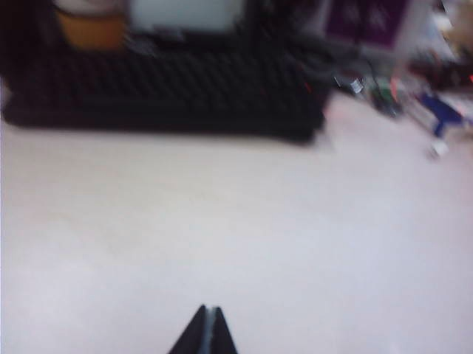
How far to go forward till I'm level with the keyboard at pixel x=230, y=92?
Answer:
Approx. 13.1in
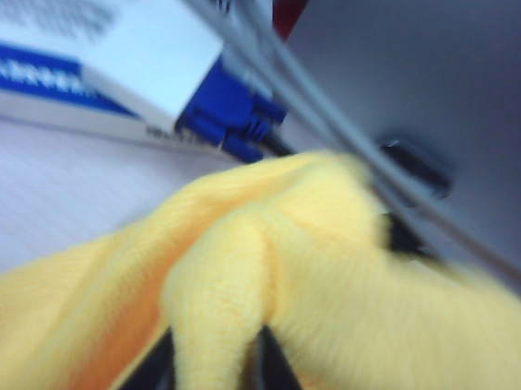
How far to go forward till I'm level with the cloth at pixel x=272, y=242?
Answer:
Approx. 1.1in
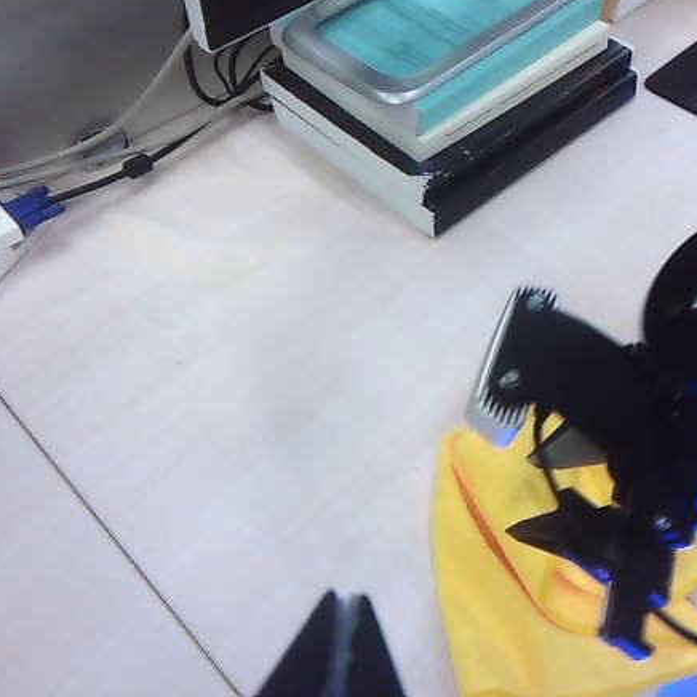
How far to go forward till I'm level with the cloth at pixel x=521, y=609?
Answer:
Approx. 8.8in
